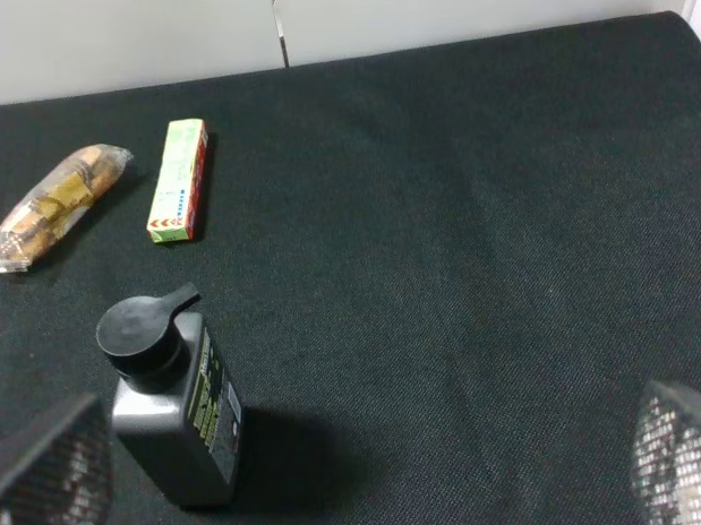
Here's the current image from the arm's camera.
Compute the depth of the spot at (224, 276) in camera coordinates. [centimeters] approximately 49.5 cm
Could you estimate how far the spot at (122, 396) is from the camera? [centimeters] approximately 31.6 cm
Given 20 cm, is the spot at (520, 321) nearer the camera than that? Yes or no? no
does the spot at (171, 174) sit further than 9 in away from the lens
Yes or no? yes
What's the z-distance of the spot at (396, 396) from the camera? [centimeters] approximately 41.6 cm
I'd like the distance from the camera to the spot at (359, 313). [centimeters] approximately 46.1 cm
